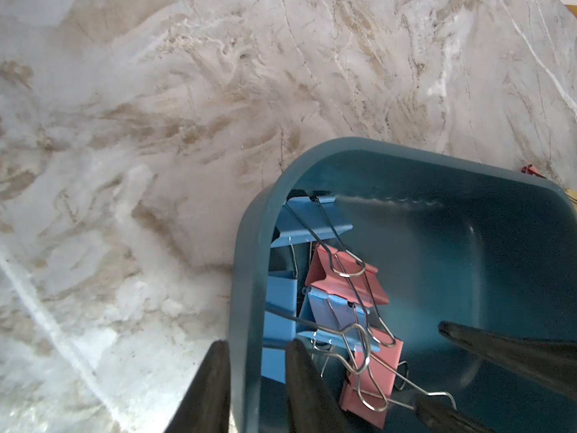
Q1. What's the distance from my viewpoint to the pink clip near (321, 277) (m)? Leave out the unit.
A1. 0.166

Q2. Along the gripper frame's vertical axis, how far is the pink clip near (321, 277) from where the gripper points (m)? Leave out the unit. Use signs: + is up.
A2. -0.028

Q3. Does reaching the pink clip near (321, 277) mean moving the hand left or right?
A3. right

